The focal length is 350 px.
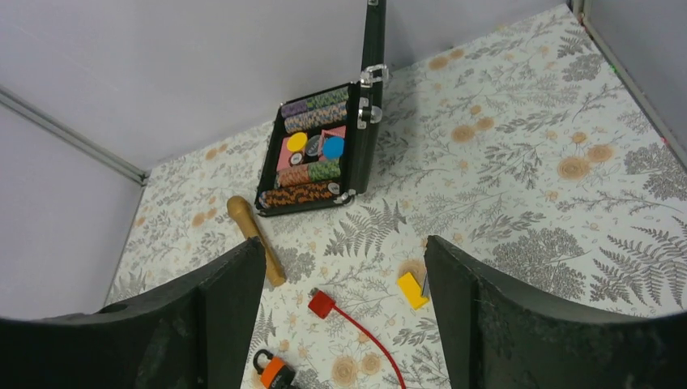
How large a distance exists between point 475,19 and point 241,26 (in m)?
0.47

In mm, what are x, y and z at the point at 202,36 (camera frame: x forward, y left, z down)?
(707, 294, -328)

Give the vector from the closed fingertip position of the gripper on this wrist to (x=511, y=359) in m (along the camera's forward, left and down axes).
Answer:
(-0.077, -0.035, 0.015)

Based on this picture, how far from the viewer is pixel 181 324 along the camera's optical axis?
0.246 ft

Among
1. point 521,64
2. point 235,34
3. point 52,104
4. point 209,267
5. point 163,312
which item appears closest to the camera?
point 163,312

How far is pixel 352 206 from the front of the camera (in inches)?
25.40

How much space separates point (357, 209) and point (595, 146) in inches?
14.99

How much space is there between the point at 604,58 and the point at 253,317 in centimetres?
69.9

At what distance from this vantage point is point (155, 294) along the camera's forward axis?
8.6 centimetres

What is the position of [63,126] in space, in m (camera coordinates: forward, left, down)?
(0.894, 0.731, -0.187)

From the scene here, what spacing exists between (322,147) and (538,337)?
680 mm

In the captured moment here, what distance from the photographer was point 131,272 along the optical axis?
83.4cm

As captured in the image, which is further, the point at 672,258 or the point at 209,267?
the point at 672,258

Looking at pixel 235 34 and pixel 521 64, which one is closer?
pixel 521 64

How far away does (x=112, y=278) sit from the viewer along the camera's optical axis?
0.90m

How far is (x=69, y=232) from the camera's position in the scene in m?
0.87

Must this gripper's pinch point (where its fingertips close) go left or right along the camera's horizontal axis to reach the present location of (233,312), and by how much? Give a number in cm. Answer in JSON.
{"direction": "left", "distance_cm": 3.4}

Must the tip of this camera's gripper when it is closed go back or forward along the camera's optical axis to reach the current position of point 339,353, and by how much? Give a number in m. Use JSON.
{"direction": "forward", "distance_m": 0.373}

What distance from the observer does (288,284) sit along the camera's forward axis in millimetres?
623

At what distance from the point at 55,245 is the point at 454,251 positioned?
103.1 cm

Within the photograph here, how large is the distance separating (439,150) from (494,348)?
0.57 metres

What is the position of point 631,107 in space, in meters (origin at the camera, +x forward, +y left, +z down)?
(0.512, -0.421, -0.135)

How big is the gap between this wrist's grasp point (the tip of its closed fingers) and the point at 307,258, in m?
0.50

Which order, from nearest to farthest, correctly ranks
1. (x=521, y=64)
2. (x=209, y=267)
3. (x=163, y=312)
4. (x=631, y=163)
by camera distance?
(x=163, y=312), (x=209, y=267), (x=631, y=163), (x=521, y=64)

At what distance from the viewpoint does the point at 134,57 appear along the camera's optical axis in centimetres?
74.2

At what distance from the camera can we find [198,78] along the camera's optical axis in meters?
0.79
